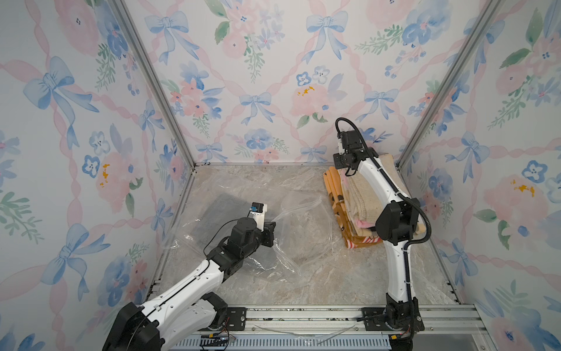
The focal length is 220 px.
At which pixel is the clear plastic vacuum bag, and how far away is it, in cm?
(304, 225), 99.5 cm
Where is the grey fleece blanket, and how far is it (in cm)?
(217, 211), 98.9 cm
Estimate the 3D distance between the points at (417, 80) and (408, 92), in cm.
5.3
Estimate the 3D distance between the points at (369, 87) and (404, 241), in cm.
66.2
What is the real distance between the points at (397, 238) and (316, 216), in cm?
43.4
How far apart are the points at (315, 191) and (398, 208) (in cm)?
55.8
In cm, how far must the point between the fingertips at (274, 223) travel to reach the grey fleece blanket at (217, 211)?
32.1
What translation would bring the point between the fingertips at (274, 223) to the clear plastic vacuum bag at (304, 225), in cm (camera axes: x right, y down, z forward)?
12.7, 4.0, 18.2
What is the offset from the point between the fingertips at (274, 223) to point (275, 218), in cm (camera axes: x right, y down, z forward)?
0.3, -2.2, -1.7
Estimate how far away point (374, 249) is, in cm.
92.7
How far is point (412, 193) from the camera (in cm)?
116.9
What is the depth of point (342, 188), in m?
1.041
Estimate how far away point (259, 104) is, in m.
1.007
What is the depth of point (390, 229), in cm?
60.3
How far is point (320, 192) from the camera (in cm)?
111.5
